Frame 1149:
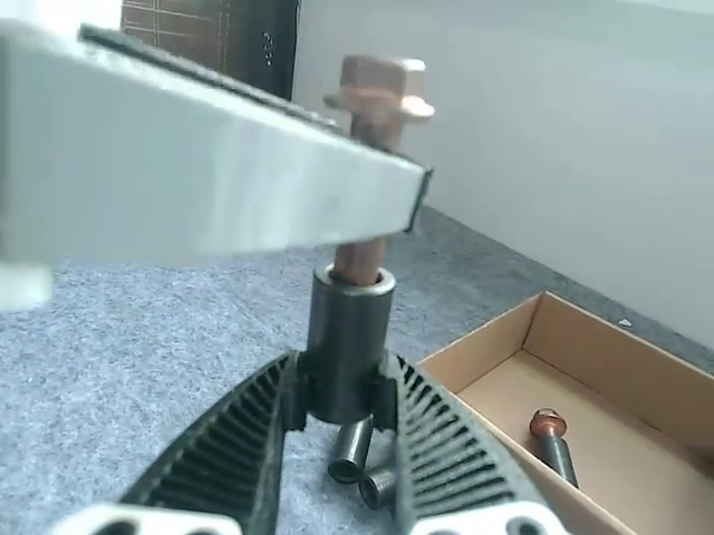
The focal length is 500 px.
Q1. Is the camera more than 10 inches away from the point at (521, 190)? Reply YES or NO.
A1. YES

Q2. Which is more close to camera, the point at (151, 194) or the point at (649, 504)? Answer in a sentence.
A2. That's the point at (151, 194).

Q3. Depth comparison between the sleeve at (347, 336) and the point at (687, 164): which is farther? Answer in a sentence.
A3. The point at (687, 164) is the more distant one.

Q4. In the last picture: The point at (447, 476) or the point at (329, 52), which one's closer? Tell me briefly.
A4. The point at (447, 476), I think.

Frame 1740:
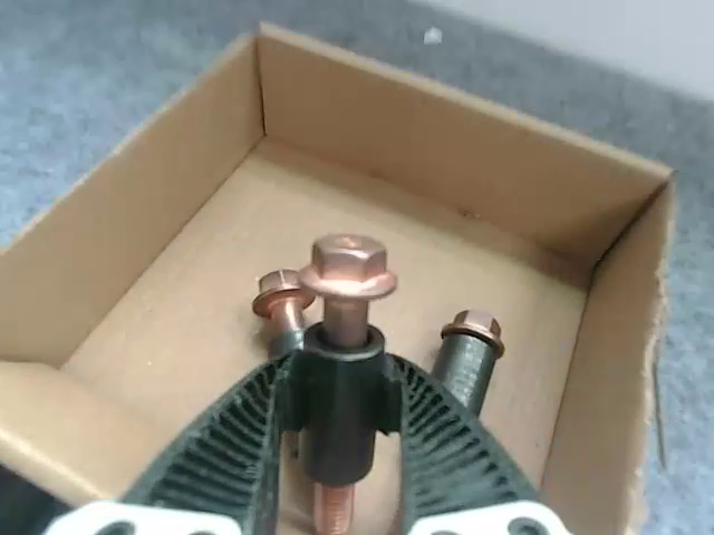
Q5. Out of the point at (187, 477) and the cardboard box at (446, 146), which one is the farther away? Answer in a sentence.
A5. The cardboard box at (446, 146) is farther.

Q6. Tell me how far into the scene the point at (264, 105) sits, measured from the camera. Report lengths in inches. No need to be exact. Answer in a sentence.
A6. I'd say 8 inches.

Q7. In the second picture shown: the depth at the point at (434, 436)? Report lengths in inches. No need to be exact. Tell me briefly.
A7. Roughly 4 inches from the viewpoint.

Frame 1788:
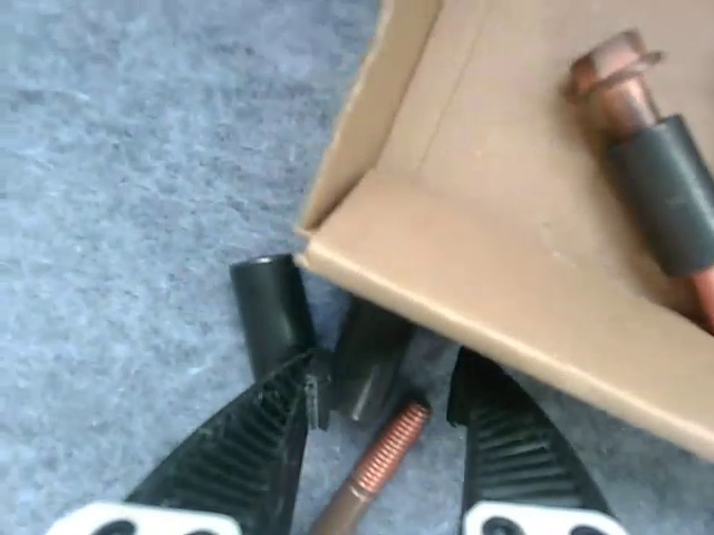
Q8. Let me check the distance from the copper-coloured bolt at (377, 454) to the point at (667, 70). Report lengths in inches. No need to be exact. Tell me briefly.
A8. Straight line: 5 inches.

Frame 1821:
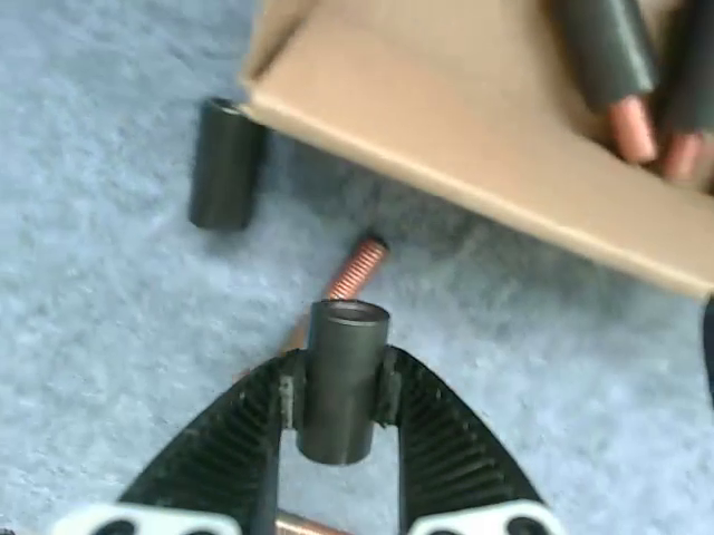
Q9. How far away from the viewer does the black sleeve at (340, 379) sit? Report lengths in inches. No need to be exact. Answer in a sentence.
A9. It's about 4 inches away.

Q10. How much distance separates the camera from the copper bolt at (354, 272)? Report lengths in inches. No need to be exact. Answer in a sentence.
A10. Its depth is about 6 inches.

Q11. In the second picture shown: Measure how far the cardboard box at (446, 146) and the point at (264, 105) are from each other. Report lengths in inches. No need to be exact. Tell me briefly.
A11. Looks like 3 inches.

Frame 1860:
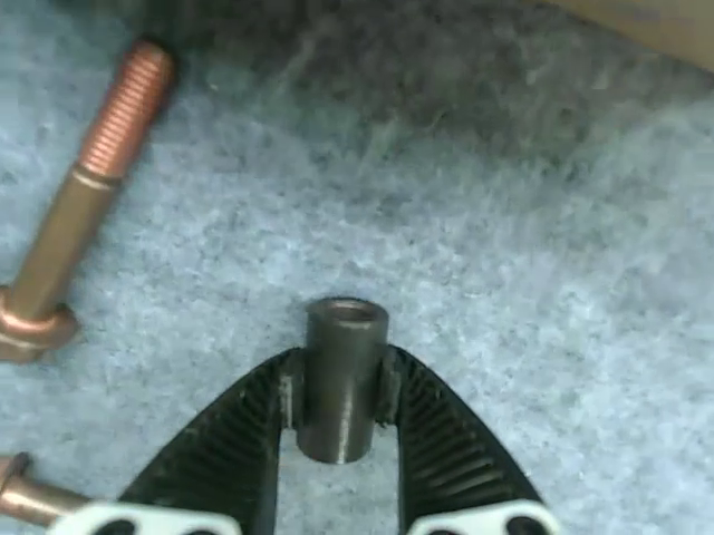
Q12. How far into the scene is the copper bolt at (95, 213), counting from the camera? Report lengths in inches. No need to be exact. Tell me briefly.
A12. Roughly 4 inches from the viewpoint.

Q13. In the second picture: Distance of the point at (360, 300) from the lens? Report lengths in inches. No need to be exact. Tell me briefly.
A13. Roughly 4 inches from the viewpoint.

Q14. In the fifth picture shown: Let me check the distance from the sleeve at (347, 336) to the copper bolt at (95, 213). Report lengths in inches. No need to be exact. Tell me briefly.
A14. Roughly 2 inches in a straight line.

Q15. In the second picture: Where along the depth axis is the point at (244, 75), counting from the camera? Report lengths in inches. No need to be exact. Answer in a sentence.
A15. I'd say 7 inches.

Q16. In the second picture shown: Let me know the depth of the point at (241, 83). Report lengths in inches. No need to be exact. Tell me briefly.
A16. Close to 7 inches.

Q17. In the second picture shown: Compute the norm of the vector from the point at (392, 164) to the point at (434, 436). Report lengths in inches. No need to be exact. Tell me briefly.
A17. approx 5 inches

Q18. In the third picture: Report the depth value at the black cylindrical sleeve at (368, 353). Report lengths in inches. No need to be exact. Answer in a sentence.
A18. It's about 5 inches away.

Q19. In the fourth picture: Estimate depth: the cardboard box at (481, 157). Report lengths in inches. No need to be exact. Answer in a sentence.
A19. The depth is 4 inches.

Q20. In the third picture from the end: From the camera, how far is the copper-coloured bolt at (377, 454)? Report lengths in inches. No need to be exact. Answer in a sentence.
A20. Its depth is about 5 inches.

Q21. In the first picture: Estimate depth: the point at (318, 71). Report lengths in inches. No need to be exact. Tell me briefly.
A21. 28 inches from the camera.

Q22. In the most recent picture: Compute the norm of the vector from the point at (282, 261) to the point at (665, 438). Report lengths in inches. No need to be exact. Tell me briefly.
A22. Around 4 inches.

